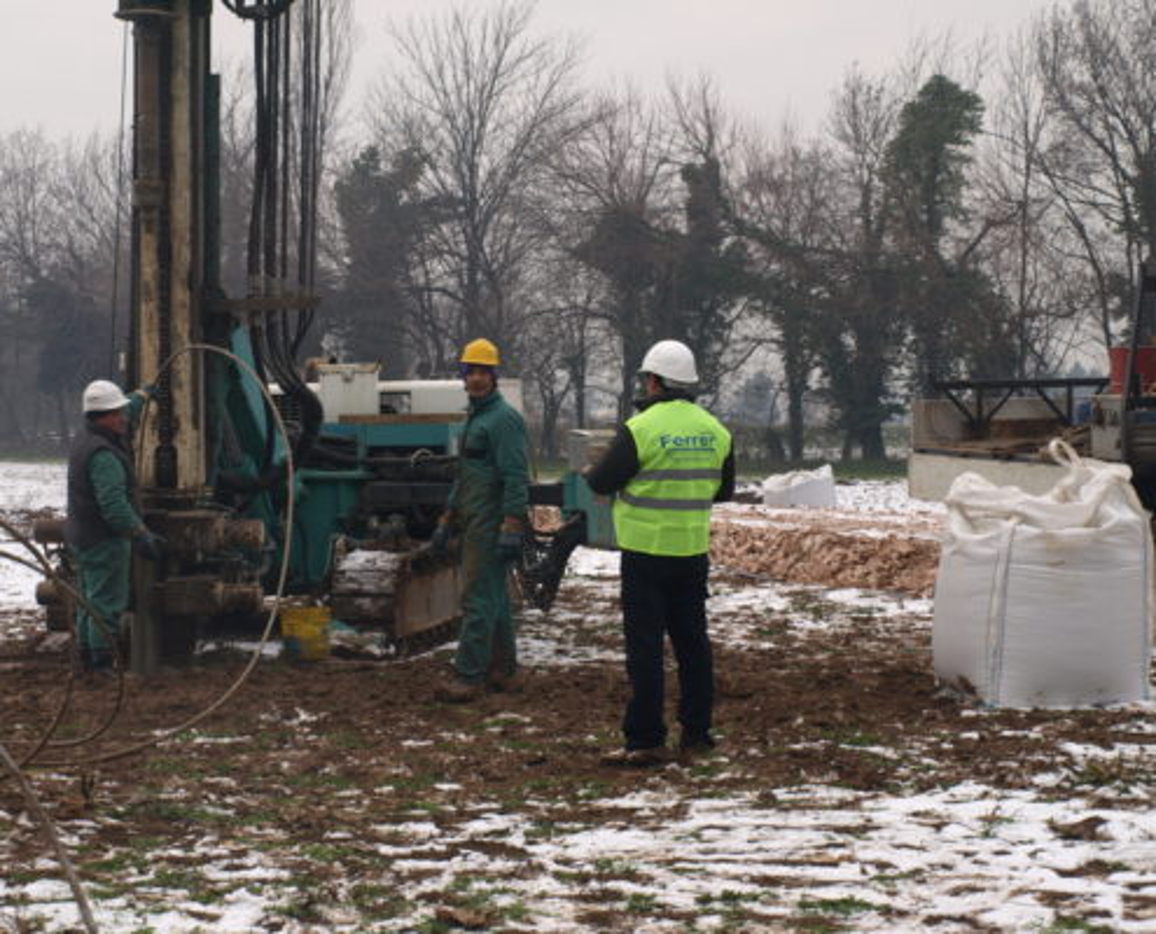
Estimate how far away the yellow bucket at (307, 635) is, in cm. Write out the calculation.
Endpoints: (304, 604), (304, 660)
Physical size ≈ 32.5 cm
Apparent size = 660 - 604 = 56 px
Focal length ≈ 2990 px
Distance = focal length * physical size / apparent size = 2990 * 32.5 / 56 = 1735.3 cm
